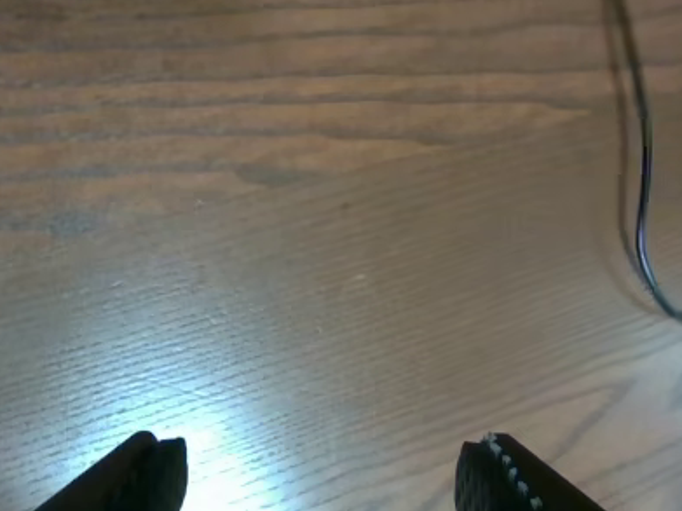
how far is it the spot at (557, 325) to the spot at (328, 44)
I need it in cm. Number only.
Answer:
21.2
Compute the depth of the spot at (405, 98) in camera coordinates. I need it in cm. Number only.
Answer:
27.7
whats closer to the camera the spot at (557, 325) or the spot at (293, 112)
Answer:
spot at (293, 112)
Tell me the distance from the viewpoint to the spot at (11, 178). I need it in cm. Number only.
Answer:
21.1
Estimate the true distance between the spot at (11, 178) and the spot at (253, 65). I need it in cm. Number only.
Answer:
10.7
